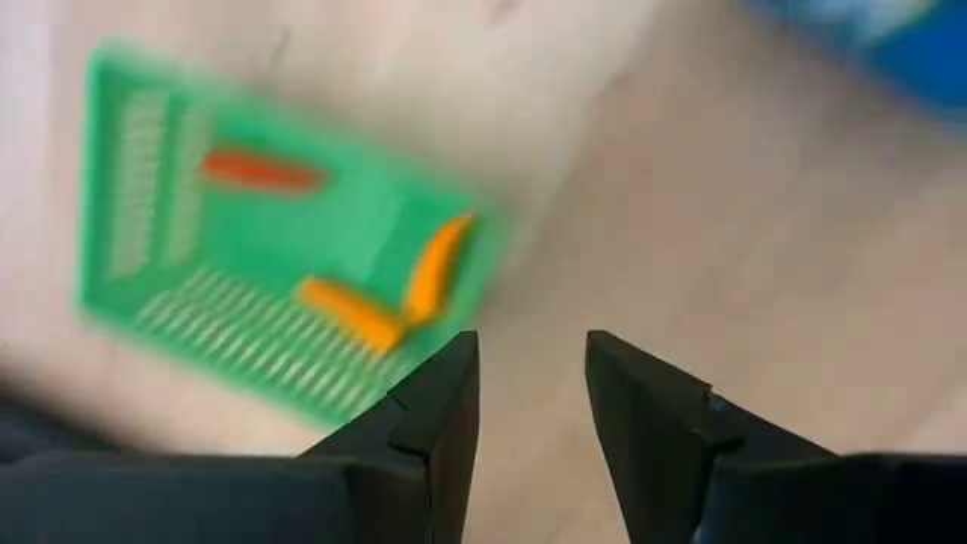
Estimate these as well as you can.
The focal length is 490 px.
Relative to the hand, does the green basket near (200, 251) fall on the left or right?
Left.

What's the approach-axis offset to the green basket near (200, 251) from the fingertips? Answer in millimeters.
Approx. 128 mm.

